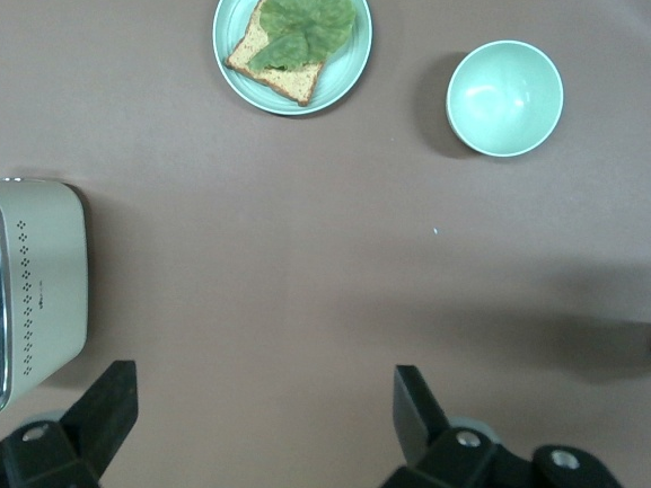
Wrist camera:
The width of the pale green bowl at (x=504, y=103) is 5.3 inches.
